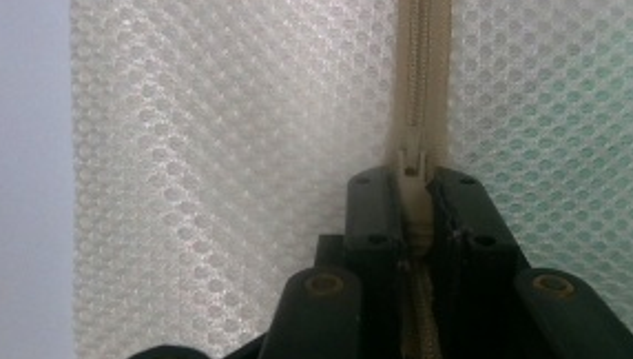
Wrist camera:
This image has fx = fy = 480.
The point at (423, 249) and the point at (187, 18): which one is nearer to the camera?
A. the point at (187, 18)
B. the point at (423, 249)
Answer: B
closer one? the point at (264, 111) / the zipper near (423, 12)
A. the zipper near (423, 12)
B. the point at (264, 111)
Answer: A
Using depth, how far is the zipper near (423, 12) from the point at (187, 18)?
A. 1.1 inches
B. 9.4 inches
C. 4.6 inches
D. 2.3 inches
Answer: D
